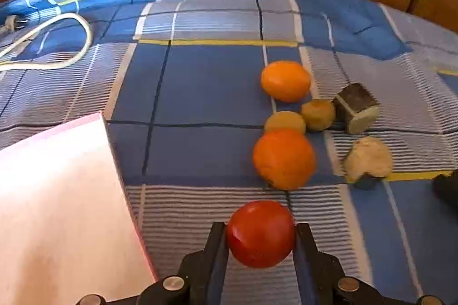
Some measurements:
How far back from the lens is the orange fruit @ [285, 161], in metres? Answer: 0.161
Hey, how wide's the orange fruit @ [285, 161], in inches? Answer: 1.5
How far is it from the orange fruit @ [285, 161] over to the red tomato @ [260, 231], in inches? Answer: 2.4
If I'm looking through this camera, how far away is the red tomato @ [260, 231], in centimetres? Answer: 10.7
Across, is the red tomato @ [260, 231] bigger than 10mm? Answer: Yes
